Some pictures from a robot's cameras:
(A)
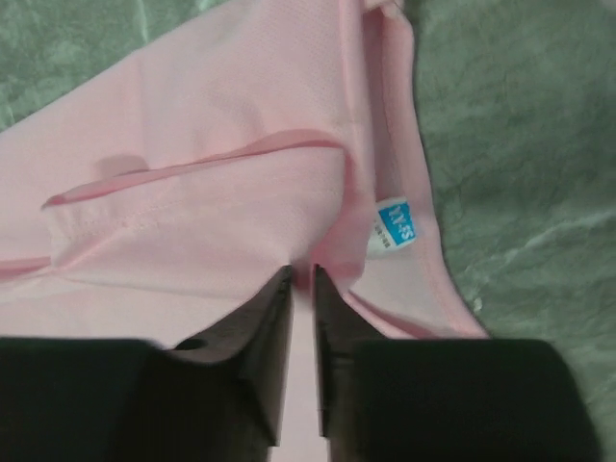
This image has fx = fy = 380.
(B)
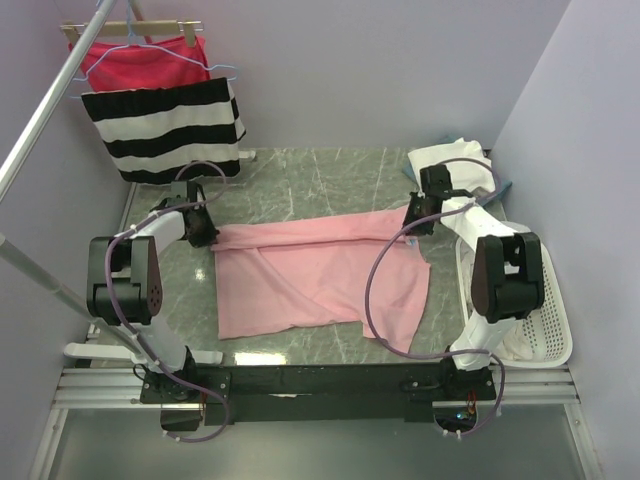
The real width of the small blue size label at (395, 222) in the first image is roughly 21 mm.
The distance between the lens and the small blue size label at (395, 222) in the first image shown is 176 mm.
